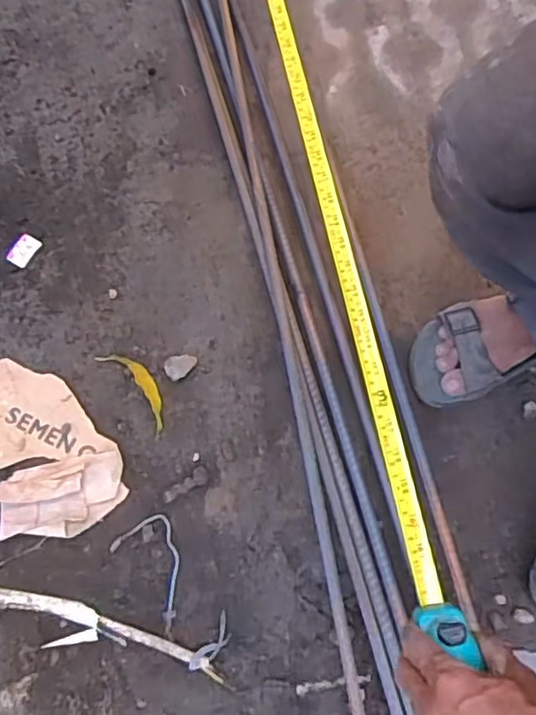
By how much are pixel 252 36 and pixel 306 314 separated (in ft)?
1.47

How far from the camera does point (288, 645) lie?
692mm

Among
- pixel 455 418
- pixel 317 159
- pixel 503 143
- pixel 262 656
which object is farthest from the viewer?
pixel 455 418

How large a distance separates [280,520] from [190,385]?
195mm

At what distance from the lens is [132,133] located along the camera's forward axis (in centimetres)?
87.4

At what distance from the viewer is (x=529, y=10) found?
92.6cm

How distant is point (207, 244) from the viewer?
825mm

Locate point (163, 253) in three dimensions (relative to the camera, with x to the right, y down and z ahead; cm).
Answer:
(-14.1, -14.0, 82.3)

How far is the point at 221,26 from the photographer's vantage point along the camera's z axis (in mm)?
909

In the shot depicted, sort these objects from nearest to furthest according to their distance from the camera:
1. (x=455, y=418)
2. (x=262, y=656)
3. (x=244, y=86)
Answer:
(x=262, y=656)
(x=455, y=418)
(x=244, y=86)

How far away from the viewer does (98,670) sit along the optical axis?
2.096 ft

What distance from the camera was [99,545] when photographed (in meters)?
0.68

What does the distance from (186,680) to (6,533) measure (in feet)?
0.81

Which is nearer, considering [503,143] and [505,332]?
[503,143]

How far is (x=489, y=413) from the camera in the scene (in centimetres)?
76.5

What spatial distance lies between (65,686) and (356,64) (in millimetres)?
878

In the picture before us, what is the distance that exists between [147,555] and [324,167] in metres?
0.46

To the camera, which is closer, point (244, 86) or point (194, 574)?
point (194, 574)

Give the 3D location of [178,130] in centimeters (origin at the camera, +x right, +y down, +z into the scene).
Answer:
(-12.9, -32.6, 87.4)

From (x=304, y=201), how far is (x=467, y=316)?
0.27 meters

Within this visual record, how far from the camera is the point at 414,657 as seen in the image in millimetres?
421

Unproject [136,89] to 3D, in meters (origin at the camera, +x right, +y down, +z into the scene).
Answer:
(-0.193, -0.394, 0.893)

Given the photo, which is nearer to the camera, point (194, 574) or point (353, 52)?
point (194, 574)
